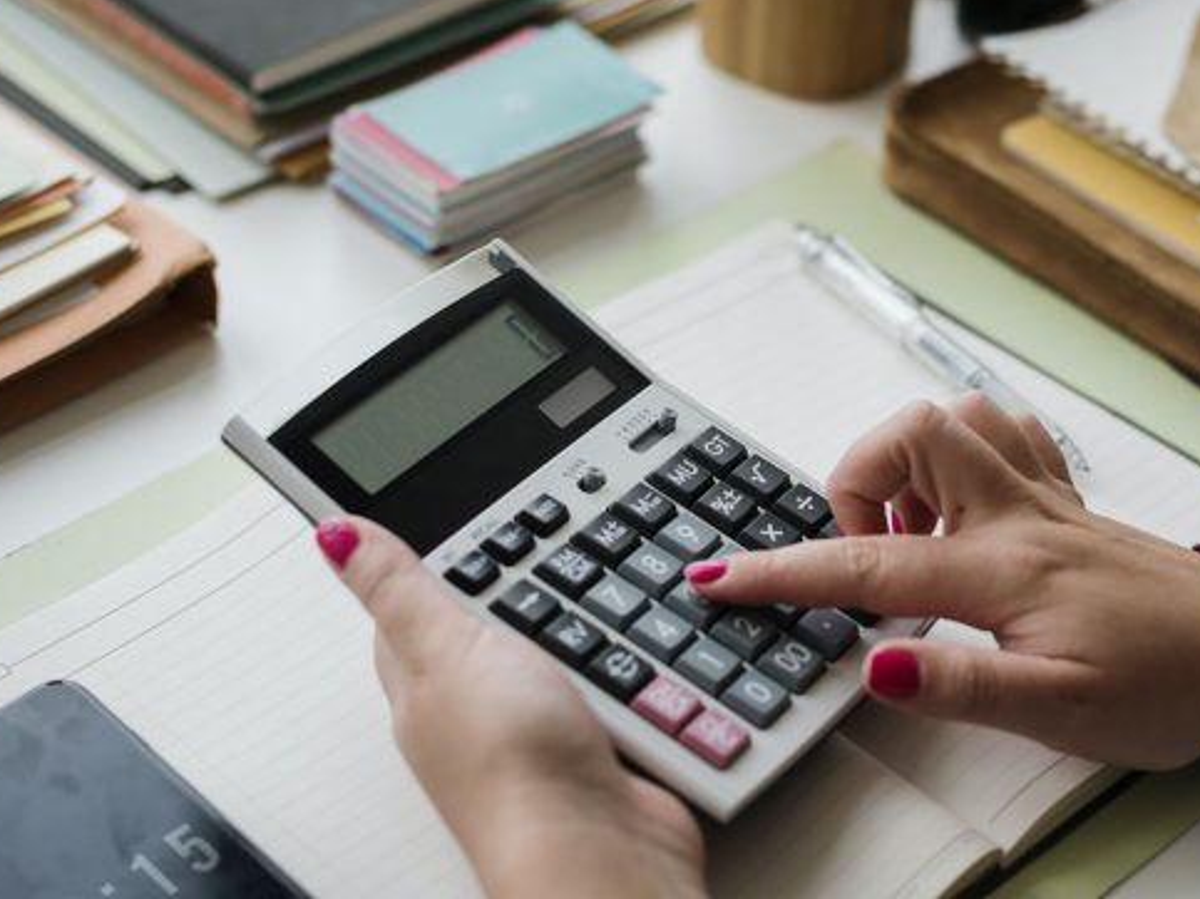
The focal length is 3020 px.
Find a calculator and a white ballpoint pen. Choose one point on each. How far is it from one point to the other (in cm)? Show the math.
Calculator: at (577, 515), depth ≈ 78.3 cm
White ballpoint pen: at (915, 329), depth ≈ 90.3 cm
Gap in the image plane ≈ 10.6 cm
Depth gap = 90.3 − 78.3 = 12.0 cm
Total distance = √(gap in the image plane² + depth gap²) = √(10.6² + 12.0²) = 16.0 cm
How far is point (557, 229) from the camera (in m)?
0.957
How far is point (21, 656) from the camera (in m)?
0.779
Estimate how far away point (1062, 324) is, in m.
0.938
